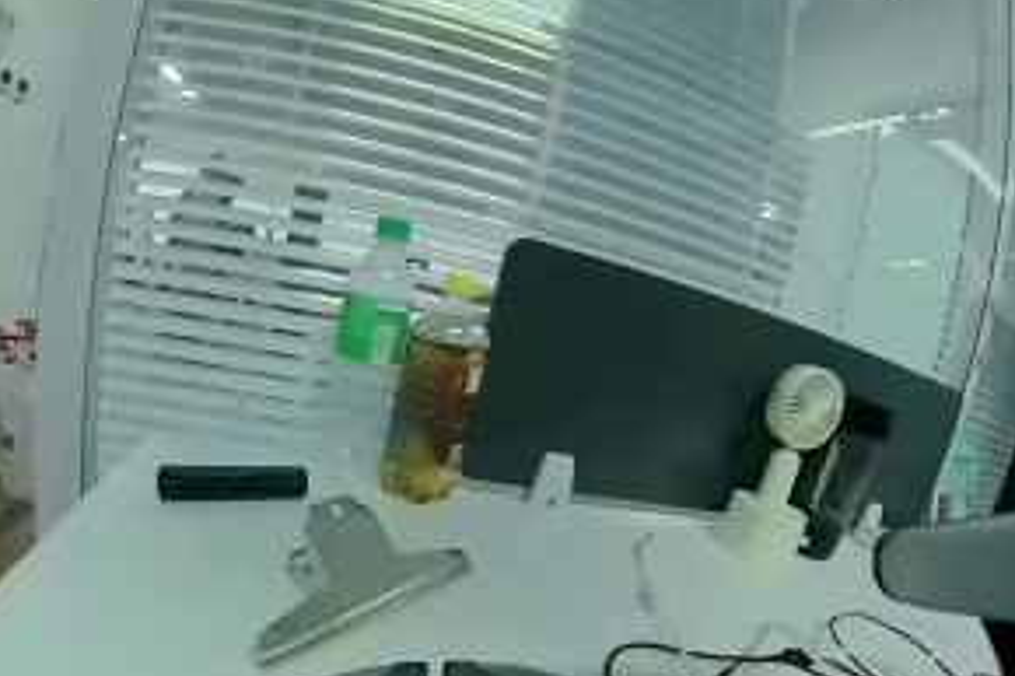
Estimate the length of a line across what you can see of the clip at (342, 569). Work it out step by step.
Physical size ≈ 7.3 cm
Endpoints: (314, 507), (365, 618)
Size in the image = sqrt((365 - 314)^2 + (618 - 507)^2) = 122 px
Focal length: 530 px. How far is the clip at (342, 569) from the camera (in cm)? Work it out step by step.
Depth = focal length * physical size / size in the image = 530 * 7.3 / 122 = 31.7 cm
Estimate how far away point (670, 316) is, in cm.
50.2
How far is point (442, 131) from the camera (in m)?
0.48
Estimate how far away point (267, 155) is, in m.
0.46
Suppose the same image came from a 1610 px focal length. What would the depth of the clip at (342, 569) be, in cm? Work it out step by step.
Depth = focal length * physical size / size in the image = 1610 * 7.3 / 122 = 96.3 cm
